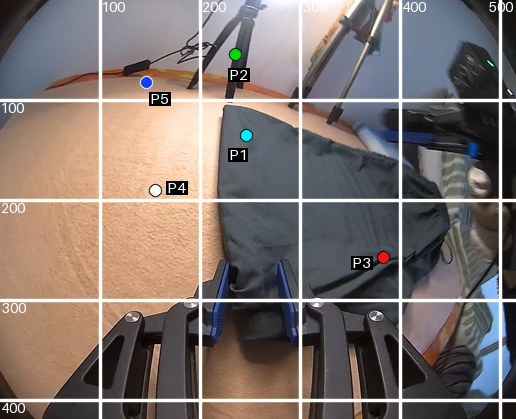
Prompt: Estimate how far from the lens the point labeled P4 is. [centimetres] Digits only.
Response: 14.9

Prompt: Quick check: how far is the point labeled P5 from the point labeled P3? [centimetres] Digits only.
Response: 43.5

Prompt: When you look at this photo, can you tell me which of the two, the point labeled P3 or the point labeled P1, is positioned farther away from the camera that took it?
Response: point labeled P1

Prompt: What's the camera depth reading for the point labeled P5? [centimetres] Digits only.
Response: 25.5

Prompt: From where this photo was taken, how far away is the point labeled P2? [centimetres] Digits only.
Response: 22.6

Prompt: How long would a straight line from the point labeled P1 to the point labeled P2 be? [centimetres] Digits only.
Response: 15.7

